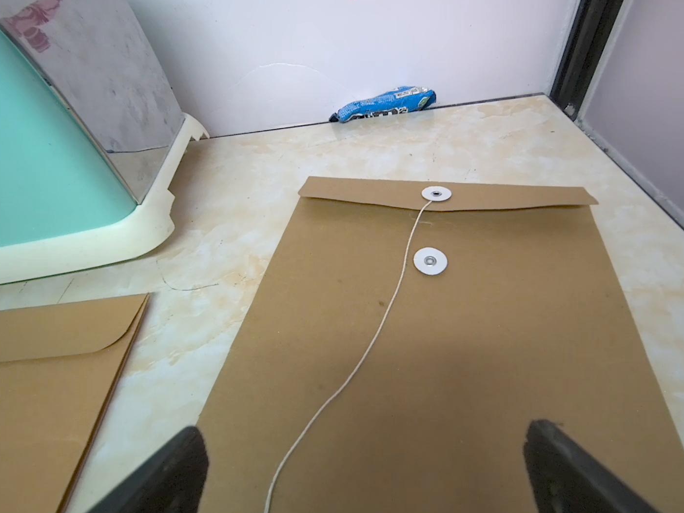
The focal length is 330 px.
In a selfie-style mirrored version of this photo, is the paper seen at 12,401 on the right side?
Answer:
yes
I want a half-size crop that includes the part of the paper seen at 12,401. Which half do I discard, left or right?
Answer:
right
